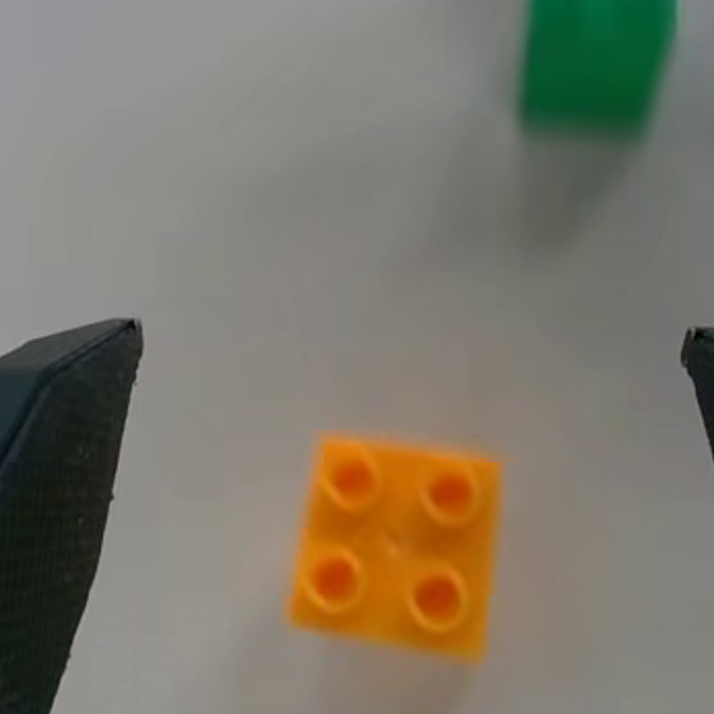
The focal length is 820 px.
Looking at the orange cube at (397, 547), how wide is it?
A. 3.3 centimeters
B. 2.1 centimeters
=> A
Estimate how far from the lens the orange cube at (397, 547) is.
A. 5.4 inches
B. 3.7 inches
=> A
